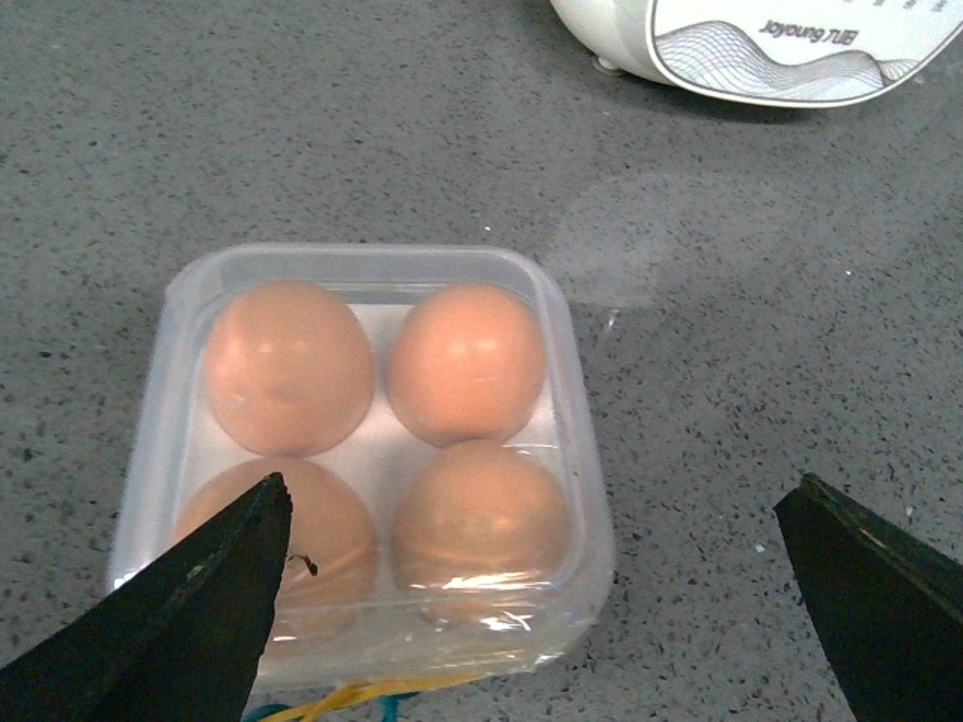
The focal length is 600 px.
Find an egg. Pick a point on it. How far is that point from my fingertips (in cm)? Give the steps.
Where the fingertips would meet: at (533, 496), depth ≈ 10.2 cm
Egg: at (289, 357), depth ≈ 12.9 cm
Forward = object depth - fingertip depth = 12.9 - 10.2 = 2.7 cm
Right of the fingertips ≈ -5.0 cm
Down from the fingertips ≈ -2.4 cm
Total distance = √(forward² + right² + down²) = √(2.7² + (-5.0)² + (-2.4)²) = 6.2 cm
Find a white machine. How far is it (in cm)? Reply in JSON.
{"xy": [814, 53], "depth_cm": 25.7}
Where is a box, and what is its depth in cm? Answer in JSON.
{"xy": [182, 447], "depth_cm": 12.7}
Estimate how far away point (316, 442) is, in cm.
12.7
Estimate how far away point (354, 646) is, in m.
0.120
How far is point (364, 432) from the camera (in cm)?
14.5
